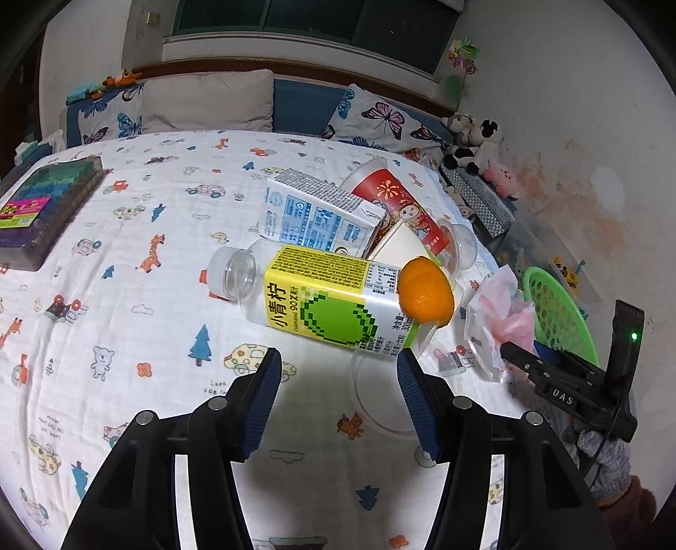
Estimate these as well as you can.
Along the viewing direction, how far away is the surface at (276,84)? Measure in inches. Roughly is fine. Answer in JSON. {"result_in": 35}
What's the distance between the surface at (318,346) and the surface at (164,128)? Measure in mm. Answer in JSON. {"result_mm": 1116}
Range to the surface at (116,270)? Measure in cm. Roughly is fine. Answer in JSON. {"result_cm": 18}
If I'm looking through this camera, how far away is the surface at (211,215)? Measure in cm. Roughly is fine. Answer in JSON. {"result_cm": 26}
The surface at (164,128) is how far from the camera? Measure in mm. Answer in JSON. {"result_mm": 738}
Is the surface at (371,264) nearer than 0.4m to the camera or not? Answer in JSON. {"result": true}
